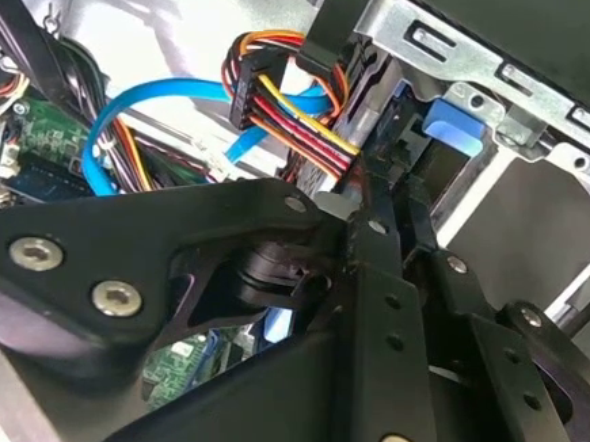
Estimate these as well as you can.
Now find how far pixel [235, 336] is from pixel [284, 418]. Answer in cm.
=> about 29.8 cm
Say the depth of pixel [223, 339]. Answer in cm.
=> about 36.3 cm
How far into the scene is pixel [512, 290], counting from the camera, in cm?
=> about 21.8 cm
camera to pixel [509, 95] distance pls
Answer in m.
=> about 0.128 m
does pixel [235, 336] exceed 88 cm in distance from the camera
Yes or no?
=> no
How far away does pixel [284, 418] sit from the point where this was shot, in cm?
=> about 7.2 cm
